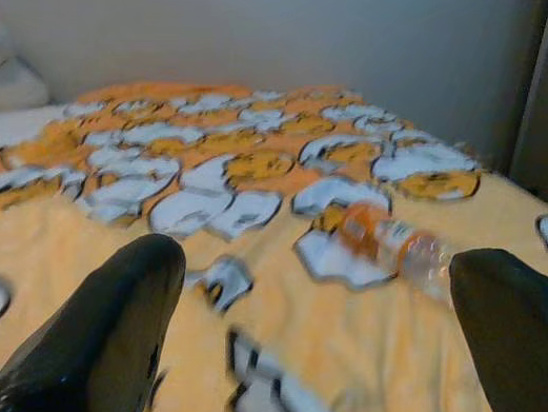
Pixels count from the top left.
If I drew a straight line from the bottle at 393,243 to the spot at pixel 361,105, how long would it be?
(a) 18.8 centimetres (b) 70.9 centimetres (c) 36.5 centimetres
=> b
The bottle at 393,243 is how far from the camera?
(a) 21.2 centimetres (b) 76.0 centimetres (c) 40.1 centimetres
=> c
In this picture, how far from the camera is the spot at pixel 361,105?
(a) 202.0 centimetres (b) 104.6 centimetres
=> b
